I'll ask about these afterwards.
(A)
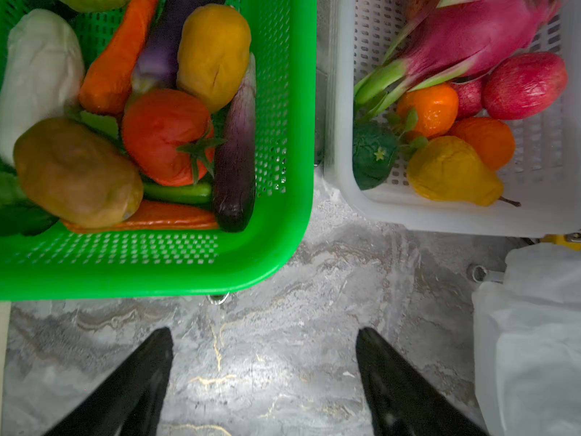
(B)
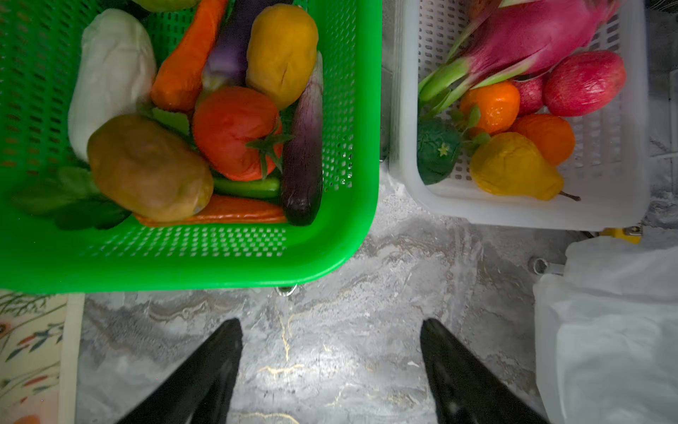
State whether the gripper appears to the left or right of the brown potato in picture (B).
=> Right.
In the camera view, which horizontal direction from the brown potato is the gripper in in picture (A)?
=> Right.
